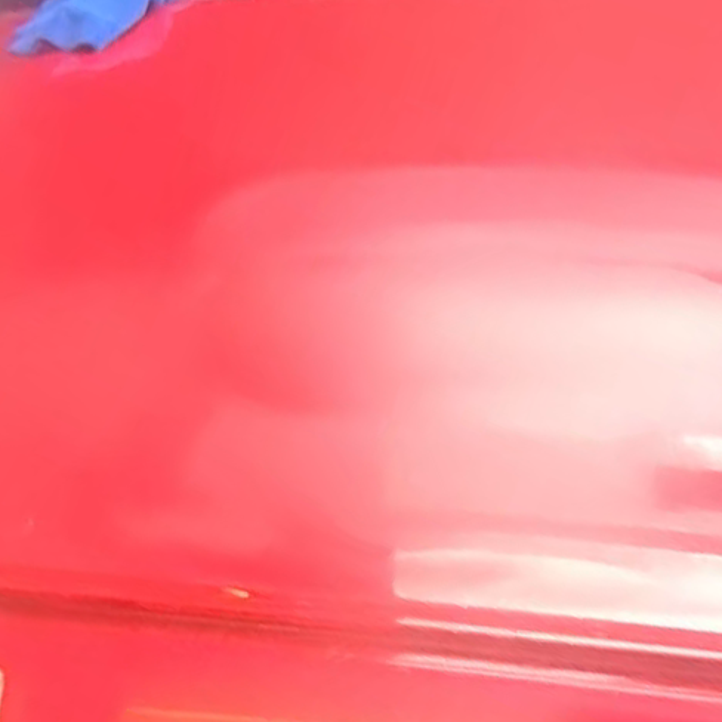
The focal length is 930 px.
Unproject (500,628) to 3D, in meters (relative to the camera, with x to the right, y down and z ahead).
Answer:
(0.075, 0.145, 0.529)

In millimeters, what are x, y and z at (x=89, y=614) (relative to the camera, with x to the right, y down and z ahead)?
(-149, 139, 509)

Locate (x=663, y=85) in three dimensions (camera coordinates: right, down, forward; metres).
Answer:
(0.406, -0.375, 1.287)

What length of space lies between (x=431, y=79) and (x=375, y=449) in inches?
32.28

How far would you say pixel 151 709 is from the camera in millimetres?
496

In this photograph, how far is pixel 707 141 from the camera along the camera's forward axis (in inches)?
50.55

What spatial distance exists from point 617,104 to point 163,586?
1.040 meters

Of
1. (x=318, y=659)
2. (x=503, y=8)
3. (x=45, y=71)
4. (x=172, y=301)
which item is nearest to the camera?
(x=318, y=659)

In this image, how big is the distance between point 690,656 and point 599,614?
47mm

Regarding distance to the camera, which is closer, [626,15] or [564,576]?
[564,576]

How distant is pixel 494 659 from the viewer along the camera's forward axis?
52.1 cm

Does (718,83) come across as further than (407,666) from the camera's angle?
Yes

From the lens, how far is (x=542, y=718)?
0.509m

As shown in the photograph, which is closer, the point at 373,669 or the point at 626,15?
the point at 373,669

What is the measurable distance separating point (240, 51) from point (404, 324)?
0.641 metres

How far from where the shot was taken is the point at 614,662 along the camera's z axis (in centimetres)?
51.9

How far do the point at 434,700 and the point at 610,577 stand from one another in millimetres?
118

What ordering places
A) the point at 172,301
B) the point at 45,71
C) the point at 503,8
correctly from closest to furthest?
1. the point at 172,301
2. the point at 45,71
3. the point at 503,8

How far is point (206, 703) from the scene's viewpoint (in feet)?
1.644

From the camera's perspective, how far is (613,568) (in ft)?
1.773

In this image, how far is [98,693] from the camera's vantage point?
1.617ft

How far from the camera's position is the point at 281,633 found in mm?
519

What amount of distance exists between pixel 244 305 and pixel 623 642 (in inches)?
13.57
